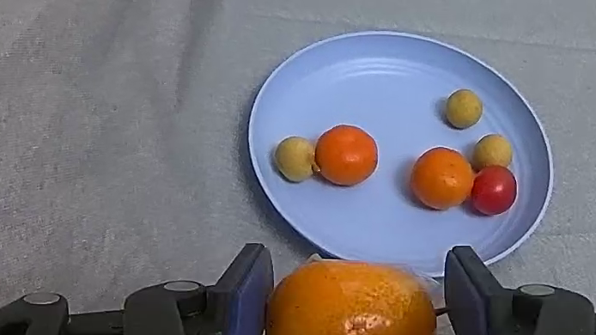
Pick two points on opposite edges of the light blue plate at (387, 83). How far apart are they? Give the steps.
Real span ~ 19.9 cm
Opposite edges: (248, 121), (552, 180)
Apparent span = sqrt((552 - 248)**2 + (180 - 121)**2) = 310 px
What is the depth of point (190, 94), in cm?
40.3
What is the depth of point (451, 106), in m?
0.443
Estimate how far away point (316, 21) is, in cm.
50.4
